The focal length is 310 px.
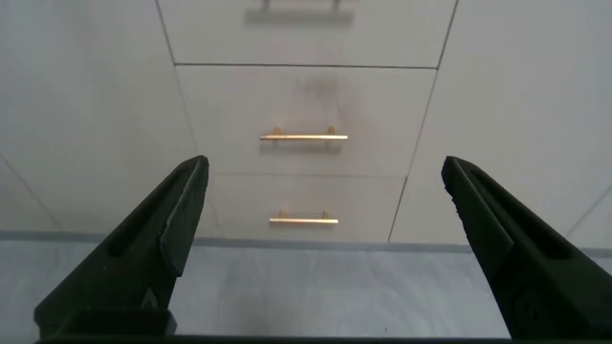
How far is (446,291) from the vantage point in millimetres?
787

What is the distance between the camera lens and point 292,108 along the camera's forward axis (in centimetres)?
53.5

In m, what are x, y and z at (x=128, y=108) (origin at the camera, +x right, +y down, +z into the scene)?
(-0.307, -0.112, 0.542)

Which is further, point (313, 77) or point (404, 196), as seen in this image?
point (404, 196)

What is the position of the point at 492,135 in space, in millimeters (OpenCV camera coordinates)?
(346, -68, 567)

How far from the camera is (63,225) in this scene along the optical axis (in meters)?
0.820

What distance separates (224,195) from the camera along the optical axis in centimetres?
69.7

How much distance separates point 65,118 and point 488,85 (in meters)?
0.739

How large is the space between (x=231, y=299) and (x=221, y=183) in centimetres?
31.3

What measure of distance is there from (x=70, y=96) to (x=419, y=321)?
2.812 ft

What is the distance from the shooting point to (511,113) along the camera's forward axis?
1.755 ft

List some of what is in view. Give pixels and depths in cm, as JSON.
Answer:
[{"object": "drawers", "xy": [306, 115], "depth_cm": 54.5}]

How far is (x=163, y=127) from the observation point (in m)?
0.568

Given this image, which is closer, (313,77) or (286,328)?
(313,77)

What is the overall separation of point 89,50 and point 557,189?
91.7cm

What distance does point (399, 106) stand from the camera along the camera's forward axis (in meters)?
0.530

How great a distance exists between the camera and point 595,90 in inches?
19.77
